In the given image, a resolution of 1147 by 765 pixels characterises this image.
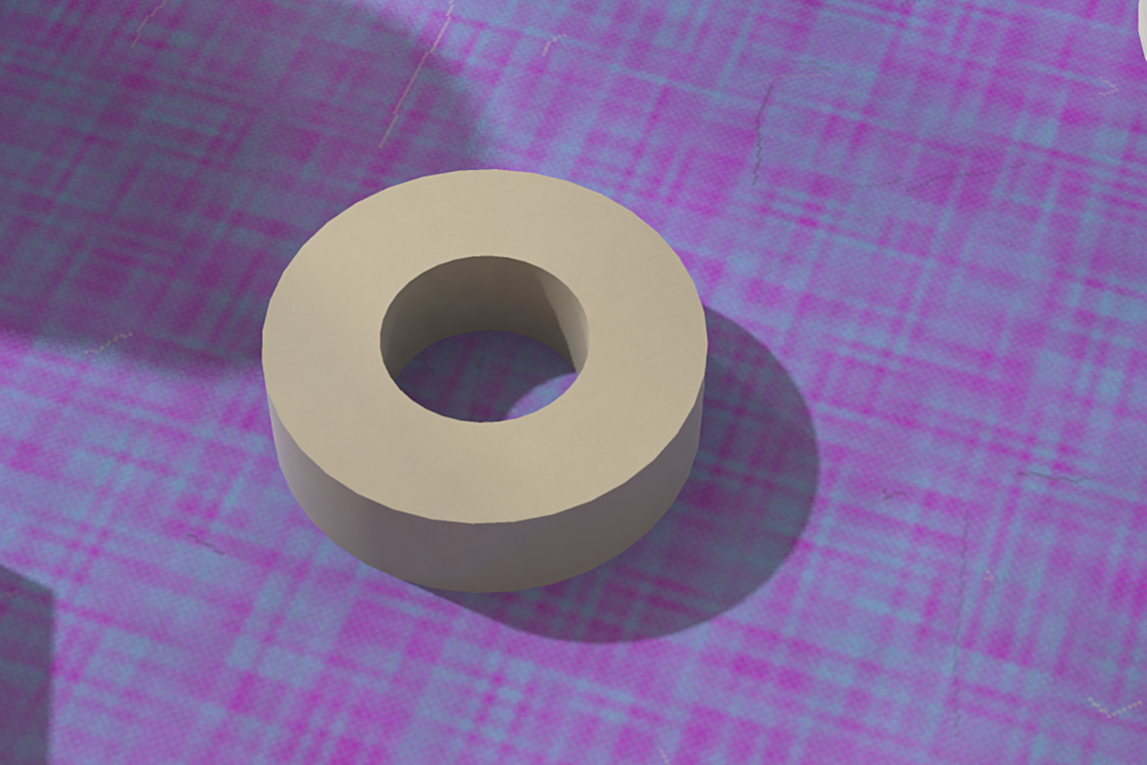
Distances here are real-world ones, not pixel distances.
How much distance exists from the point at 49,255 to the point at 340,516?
0.255 feet

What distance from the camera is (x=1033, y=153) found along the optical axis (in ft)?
1.41

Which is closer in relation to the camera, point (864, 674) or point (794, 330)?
point (864, 674)

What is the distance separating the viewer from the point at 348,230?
1.294ft

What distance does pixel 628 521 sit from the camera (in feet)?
1.24

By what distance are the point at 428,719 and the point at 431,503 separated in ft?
0.10

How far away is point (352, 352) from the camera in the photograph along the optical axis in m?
0.38

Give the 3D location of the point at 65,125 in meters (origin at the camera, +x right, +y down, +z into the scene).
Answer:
(-0.087, -0.044, 0.433)

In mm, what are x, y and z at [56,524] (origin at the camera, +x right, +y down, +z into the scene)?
(-79, 22, 384)

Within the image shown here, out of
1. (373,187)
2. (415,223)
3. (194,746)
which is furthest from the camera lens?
(373,187)

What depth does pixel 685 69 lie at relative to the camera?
1.449ft

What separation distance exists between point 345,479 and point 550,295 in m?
0.05

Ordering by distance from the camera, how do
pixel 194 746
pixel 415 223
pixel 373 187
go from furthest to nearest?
pixel 373 187
pixel 415 223
pixel 194 746

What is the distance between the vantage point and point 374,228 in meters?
0.40

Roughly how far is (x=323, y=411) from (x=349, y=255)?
30 mm

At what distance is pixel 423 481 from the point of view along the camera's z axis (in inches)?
14.43

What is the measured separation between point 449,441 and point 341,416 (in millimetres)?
17

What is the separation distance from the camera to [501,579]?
0.38 metres

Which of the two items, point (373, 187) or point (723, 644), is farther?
point (373, 187)

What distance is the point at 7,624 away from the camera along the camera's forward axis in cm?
37.4

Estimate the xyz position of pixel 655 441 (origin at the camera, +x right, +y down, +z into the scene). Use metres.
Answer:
(0.012, 0.009, 0.371)

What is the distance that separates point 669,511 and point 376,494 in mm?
48
